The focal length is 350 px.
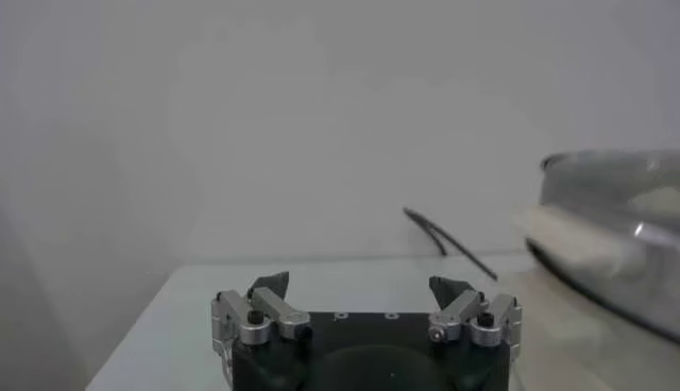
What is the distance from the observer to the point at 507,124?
539mm

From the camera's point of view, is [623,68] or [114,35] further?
[623,68]

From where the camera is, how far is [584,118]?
1.776 ft

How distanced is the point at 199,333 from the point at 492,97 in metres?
0.51

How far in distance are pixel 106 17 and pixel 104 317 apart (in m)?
0.46

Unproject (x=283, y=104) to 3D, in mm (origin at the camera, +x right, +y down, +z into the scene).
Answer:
(-85, -134, 506)

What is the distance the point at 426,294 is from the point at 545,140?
31.1 centimetres

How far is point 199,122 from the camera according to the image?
502 mm

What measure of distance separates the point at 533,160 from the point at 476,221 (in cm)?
13.3

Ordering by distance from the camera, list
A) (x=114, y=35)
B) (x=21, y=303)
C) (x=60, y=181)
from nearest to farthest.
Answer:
(x=114, y=35)
(x=60, y=181)
(x=21, y=303)

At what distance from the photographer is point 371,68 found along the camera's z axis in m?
0.50

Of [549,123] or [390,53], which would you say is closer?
[390,53]

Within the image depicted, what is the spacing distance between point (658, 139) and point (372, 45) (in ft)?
1.61

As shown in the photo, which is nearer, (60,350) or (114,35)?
(114,35)

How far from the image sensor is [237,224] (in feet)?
1.83

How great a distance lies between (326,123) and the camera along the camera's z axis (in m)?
0.52

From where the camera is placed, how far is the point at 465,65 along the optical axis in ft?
1.66

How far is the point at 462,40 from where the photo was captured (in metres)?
0.49

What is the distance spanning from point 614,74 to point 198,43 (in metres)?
0.61

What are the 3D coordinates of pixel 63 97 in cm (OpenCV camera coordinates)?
(-37.9, -13.6, 47.0)

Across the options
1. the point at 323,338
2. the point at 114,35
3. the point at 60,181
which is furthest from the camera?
the point at 60,181

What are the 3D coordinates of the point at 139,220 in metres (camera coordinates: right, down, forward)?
(-0.314, 0.036, 0.539)

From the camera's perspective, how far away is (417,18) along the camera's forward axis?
1.583ft
